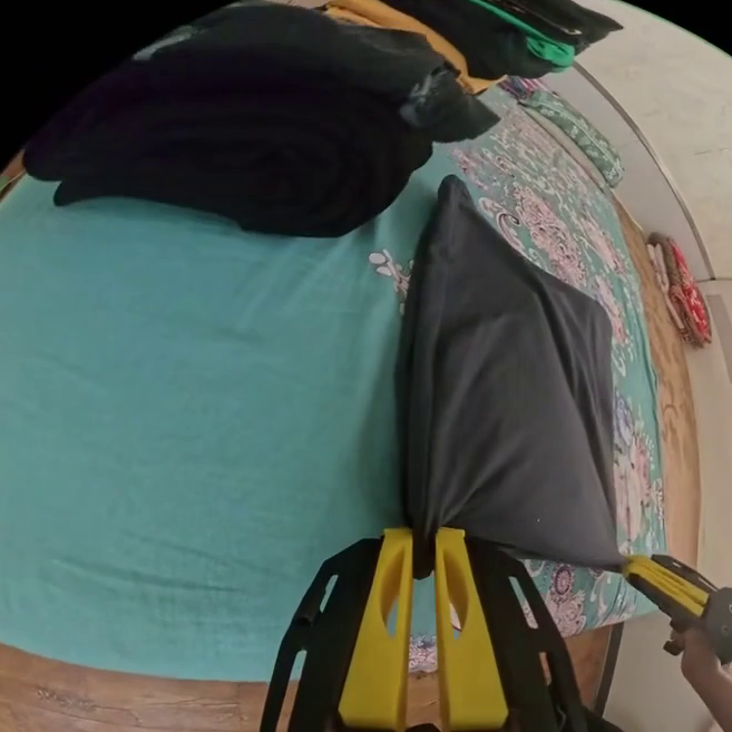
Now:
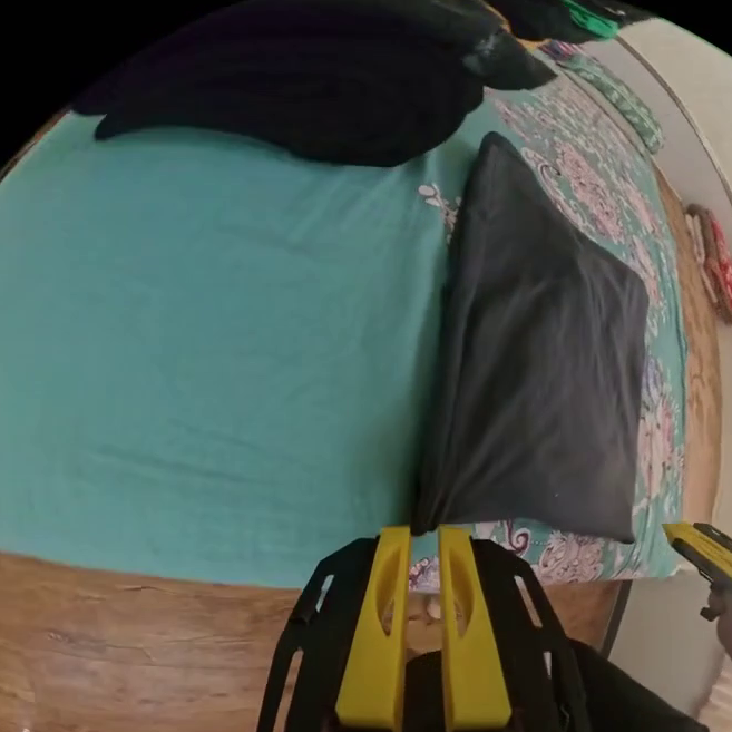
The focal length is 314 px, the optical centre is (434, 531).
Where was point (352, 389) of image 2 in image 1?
[303, 485]
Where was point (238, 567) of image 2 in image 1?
[205, 667]
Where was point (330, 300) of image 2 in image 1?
[276, 391]
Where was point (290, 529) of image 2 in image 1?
[250, 630]
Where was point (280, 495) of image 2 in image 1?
[237, 598]
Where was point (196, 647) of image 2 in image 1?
[183, 710]
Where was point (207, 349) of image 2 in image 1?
[157, 453]
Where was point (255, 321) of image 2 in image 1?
[202, 421]
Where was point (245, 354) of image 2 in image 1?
[193, 458]
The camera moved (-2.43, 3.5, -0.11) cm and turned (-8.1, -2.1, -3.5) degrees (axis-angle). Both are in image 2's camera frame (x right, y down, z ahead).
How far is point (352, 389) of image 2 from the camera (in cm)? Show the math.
In image 1: (303, 485)
Lens distortion: too large to triangulate
Depth by eye ~ 21.3 cm
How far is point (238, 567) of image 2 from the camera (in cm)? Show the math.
In image 1: (205, 667)
Lens distortion: too large to triangulate
Depth by eye ~ 19.2 cm
